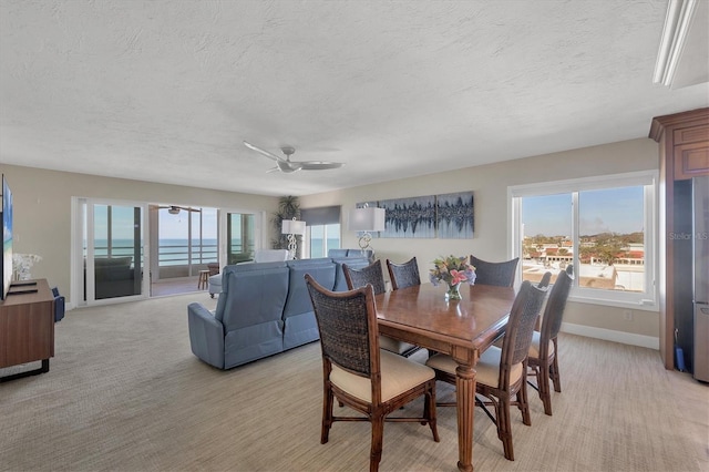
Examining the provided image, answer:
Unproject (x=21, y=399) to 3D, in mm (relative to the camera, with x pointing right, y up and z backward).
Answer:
(-2555, -1254, -2252)

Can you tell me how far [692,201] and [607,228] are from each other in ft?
3.56

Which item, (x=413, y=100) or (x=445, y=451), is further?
(x=413, y=100)

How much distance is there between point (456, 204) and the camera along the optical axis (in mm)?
4879

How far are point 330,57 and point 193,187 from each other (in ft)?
19.0

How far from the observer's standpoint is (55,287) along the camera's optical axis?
15.2 ft

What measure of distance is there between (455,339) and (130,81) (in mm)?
2777

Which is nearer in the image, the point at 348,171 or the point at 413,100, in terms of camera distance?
the point at 413,100

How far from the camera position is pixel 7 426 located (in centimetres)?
194

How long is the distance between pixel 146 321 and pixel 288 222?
9.05ft

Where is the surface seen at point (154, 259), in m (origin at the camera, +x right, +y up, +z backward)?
(-5.66, -0.67, -8.30)

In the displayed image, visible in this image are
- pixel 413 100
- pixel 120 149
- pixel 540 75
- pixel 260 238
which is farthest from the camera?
pixel 260 238

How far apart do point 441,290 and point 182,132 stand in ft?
10.4

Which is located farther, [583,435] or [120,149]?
[120,149]

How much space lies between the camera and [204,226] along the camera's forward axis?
9.24m

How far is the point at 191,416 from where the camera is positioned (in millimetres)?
2068

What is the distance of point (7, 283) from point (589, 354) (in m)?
6.05

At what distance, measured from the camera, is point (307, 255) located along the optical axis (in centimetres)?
789

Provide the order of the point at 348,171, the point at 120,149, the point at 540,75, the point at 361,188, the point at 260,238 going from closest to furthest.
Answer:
the point at 540,75
the point at 120,149
the point at 348,171
the point at 361,188
the point at 260,238

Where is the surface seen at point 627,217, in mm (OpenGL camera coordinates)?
(3314, 222, -3561)

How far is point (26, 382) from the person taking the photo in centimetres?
251

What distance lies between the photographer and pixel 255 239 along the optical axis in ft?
25.1

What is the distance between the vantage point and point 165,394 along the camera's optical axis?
2.34 m
